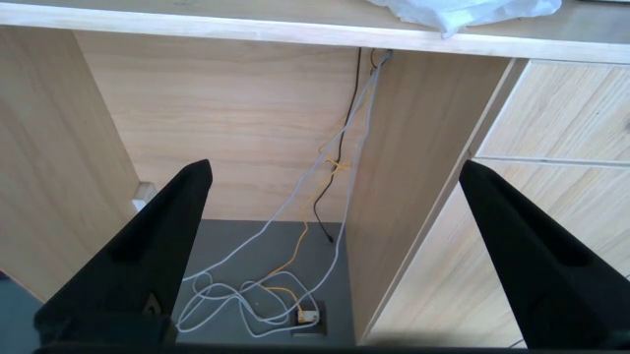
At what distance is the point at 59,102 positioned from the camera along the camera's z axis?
2.360 ft

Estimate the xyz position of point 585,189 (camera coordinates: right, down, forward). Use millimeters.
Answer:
(358, 3, 439)

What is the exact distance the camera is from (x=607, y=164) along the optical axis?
0.406 meters

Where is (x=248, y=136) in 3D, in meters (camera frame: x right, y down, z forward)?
(-0.197, -0.147, 0.966)

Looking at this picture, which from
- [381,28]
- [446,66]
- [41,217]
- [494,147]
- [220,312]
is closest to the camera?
[381,28]

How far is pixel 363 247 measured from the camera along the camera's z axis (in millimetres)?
929

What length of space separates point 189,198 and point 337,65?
2.525 feet

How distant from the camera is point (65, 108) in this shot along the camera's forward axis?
73.7 cm

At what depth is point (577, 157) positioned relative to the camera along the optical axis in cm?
39.7

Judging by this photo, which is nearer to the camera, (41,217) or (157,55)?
(41,217)

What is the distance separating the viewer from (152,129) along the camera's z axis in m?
0.942

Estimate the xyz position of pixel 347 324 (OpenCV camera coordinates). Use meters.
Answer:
(0.101, 0.438, 1.043)

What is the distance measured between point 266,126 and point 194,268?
0.559 meters

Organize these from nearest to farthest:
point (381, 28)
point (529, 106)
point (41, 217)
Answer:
point (381, 28)
point (529, 106)
point (41, 217)

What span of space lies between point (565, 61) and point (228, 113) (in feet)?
2.527

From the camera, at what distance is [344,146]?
3.239ft

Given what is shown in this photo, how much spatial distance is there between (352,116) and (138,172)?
0.715 m

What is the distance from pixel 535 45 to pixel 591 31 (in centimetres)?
6.6

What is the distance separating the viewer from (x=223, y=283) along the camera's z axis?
1093mm

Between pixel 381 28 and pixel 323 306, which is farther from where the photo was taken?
pixel 323 306

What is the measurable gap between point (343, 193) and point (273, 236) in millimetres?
303

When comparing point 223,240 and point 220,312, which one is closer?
point 220,312

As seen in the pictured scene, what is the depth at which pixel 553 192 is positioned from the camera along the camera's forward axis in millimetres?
441
